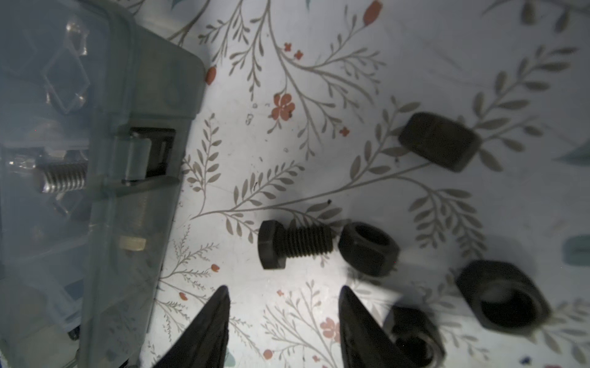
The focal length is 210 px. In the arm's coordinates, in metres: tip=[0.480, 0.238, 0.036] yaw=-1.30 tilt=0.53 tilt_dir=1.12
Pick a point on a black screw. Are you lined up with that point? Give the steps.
Black screw: at (293, 245)
Where the gripper would land: (298, 271)
Gap right in the picture ~ 0.001 m
Gap up in the picture ~ 0.018 m
Picture right, in the arm's axes = (cos(yaw), sin(yaw)) = (cos(-1.30), sin(-1.30)) = (0.267, -0.964)
Picture up, in the arm's axes = (-sin(yaw), cos(yaw)) = (0.964, 0.267)
Move = gap right * picture right + gap up * picture up = 0.001 * (0.267, -0.964) + 0.018 * (0.964, 0.267) = (0.018, 0.004) m
Goal = tip + move = (0.480, 0.238) + (0.018, 0.004) = (0.498, 0.242) m
Length of the move = sqrt(0.018**2 + 0.004**2) = 0.018 m
Lined up (within 0.02 m)? 0.018 < 0.02, so yes
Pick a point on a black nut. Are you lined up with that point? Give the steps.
Black nut: at (367, 248)
Where the gripper would land: (298, 271)
Gap right in the picture ~ 0.034 m
Gap up in the picture ~ 0.027 m
Picture right, in the arm's axes = (cos(yaw), sin(yaw)) = (cos(-1.30), sin(-1.30)) = (0.267, -0.964)
Picture up, in the arm's axes = (-sin(yaw), cos(yaw)) = (0.964, 0.267)
Move = gap right * picture right + gap up * picture up = 0.034 * (0.267, -0.964) + 0.027 * (0.964, 0.267) = (0.035, -0.026) m
Goal = tip + move = (0.480, 0.238) + (0.035, -0.026) = (0.515, 0.212) m
Length of the move = sqrt(0.035**2 + (-0.026)**2) = 0.044 m
Lined up (within 0.02 m)? 0.044 >= 0.02, so no
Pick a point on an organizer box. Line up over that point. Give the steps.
Organizer box: at (105, 223)
Where the gripper would land: (298, 271)
Gap right in the picture ~ -0.080 m
Gap up in the picture ~ 0.030 m
Picture right, in the arm's axes = (cos(yaw), sin(yaw)) = (cos(-1.30), sin(-1.30)) = (0.267, -0.964)
Picture up, in the arm's axes = (-sin(yaw), cos(yaw)) = (0.964, 0.267)
Move = gap right * picture right + gap up * picture up = -0.080 * (0.267, -0.964) + 0.030 * (0.964, 0.267) = (0.008, 0.085) m
Goal = tip + move = (0.480, 0.238) + (0.008, 0.085) = (0.488, 0.323) m
Length of the move = sqrt(0.008**2 + 0.085**2) = 0.085 m
Lined up before the move (within 0.02 m)? 0.085 >= 0.02, so no
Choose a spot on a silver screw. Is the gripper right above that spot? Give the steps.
Silver screw: at (64, 182)
Where the gripper would land: (298, 271)
Gap right in the picture ~ -0.115 m
Gap up in the picture ~ 0.047 m
Picture right, in the arm's axes = (cos(yaw), sin(yaw)) = (cos(-1.30), sin(-1.30)) = (0.267, -0.964)
Picture up, in the arm's axes = (-sin(yaw), cos(yaw)) = (0.964, 0.267)
Move = gap right * picture right + gap up * picture up = -0.115 * (0.267, -0.964) + 0.047 * (0.964, 0.267) = (0.015, 0.123) m
Goal = tip + move = (0.480, 0.238) + (0.015, 0.123) = (0.495, 0.361) m
Length of the move = sqrt(0.015**2 + 0.123**2) = 0.124 m
Lined up (within 0.02 m)? 0.124 >= 0.02, so no
